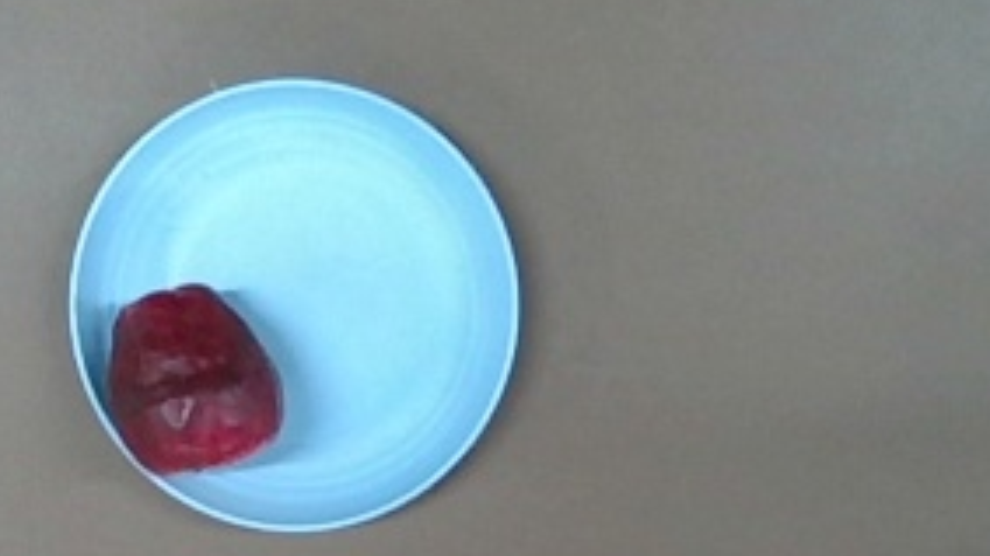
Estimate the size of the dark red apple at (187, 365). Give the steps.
Real size ≈ 7.6 cm
Opposite edges: (171, 292), (210, 466)
Size in the image = √((210 − 171)² + (466 − 292)²) = 178 px
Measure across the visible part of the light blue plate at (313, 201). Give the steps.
Real size ≈ 19.9 cm
Opposite edges: (293, 82), (293, 529)
Size in the image = 529 − 82 = 447 px
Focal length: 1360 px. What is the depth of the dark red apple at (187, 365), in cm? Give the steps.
Distance from the camera = focal length × real size ÷ size in the image = 1360 × 7.6 ÷ 178 = 58.1 cm
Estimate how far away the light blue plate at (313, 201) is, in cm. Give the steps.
Distance from the camera = focal length × real size ÷ size in the image = 1360 × 19.9 ÷ 447 = 60.5 cm
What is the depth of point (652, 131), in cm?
59.8
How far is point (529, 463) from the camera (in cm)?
62.4
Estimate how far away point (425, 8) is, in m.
0.597
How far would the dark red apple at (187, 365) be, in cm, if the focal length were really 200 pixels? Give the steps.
Distance from the camera = focal length × real size ÷ size in the image = 200 × 7.6 ÷ 178 = 8.5 cm
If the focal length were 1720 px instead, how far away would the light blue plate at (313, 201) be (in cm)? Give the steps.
Distance from the camera = focal length × real size ÷ size in the image = 1720 × 19.9 ÷ 447 = 76.6 cm
